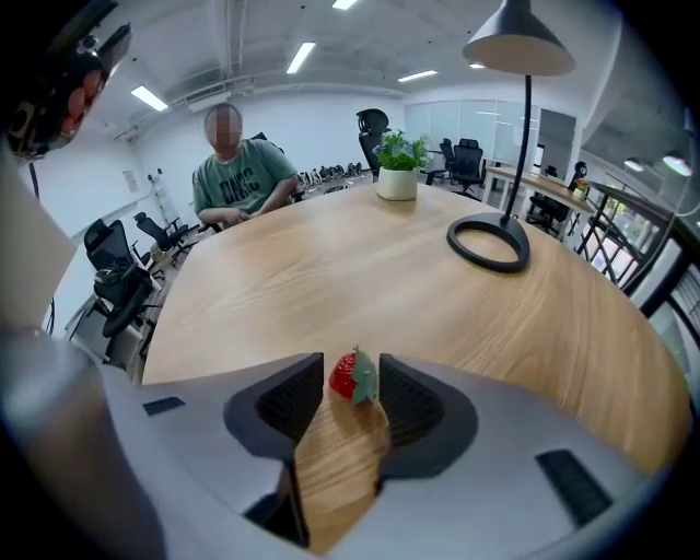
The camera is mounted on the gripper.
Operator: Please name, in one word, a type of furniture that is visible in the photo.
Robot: Chair
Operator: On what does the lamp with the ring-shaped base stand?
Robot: The lamp stands on the wooden table.
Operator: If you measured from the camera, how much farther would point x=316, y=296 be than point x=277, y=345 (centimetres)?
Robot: 4.2
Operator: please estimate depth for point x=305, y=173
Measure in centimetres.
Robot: 411.2
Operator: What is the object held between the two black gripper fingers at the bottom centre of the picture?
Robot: A red strawberry
